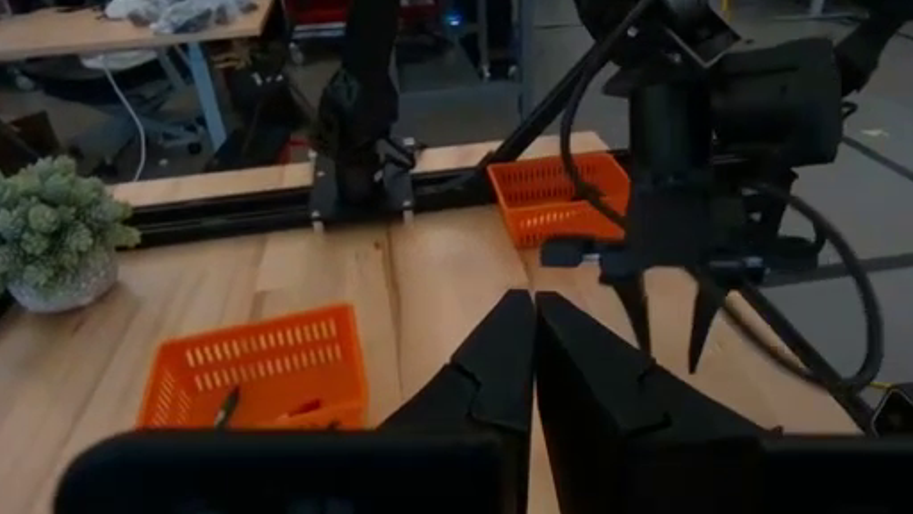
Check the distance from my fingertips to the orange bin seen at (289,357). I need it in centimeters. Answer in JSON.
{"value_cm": 43.0}
